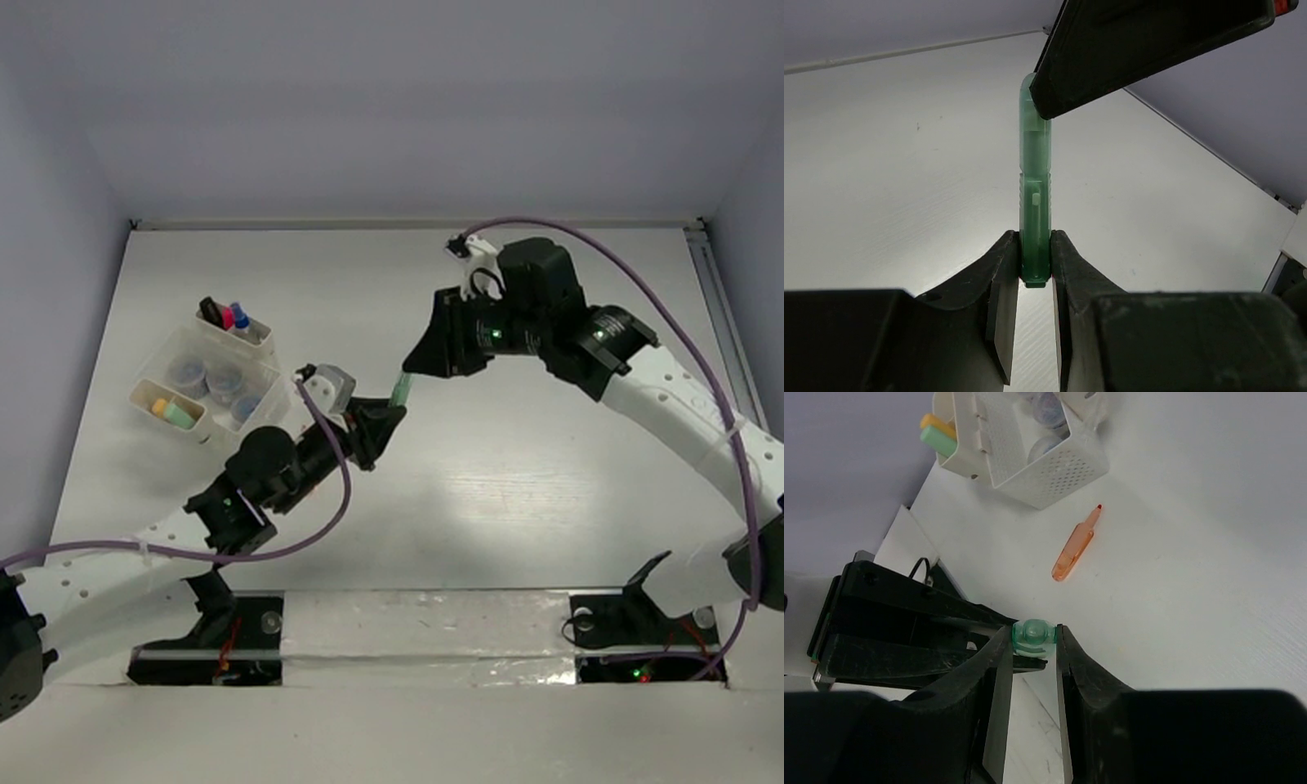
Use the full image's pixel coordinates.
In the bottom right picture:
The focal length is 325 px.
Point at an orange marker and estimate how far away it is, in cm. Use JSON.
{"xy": [1076, 546], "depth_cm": 43.2}
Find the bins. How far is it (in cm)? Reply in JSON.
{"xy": [1053, 469], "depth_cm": 39.0}
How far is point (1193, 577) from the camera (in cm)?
35.7
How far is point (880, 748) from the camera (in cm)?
3.9
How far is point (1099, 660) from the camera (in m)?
0.417
